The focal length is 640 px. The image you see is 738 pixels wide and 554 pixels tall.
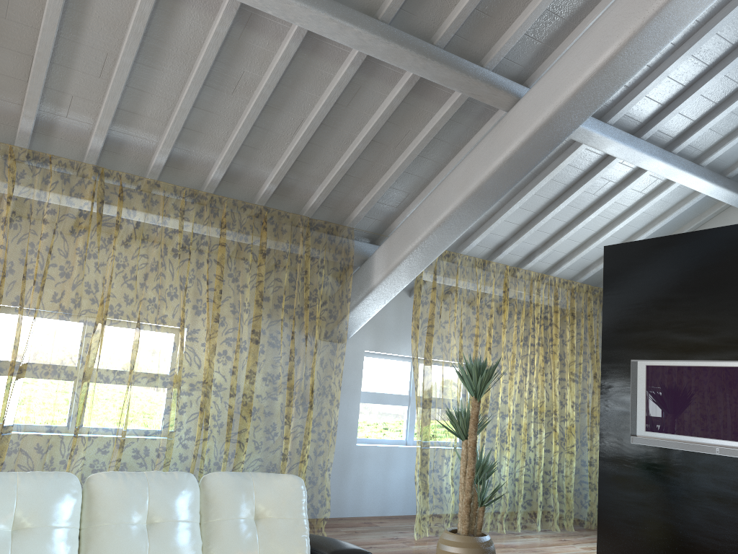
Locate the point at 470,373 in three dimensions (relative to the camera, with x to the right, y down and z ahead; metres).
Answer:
(0.77, 0.72, 4.80)

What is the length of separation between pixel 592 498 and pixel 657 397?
1568cm

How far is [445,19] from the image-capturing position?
4.02 metres

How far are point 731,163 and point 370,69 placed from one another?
3667 millimetres

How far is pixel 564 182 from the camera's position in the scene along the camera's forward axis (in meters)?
5.65

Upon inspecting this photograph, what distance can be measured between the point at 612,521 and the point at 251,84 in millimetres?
4224

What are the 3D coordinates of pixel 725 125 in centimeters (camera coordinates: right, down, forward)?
(299, -127, 536)

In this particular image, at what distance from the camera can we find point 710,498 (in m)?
4.39

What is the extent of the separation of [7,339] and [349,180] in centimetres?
680

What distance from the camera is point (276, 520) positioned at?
2.83 metres

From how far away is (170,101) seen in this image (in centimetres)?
421

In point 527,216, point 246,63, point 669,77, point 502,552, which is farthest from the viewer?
point 527,216

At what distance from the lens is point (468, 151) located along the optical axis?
501cm

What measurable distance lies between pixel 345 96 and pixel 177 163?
1338 millimetres

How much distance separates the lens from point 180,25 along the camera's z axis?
12.3 ft

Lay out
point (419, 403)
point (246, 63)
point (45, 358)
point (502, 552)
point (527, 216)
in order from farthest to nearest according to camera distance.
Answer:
point (419, 403) > point (45, 358) > point (527, 216) > point (502, 552) > point (246, 63)

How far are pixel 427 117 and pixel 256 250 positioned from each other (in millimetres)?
6562

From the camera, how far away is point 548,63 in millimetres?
4411

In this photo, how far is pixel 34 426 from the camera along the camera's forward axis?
9.00 metres

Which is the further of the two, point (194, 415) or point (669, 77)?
point (194, 415)

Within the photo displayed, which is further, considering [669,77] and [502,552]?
[502,552]

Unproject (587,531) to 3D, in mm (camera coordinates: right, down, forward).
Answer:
(2228, 2588, 6511)

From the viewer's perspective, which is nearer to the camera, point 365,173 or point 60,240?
point 365,173
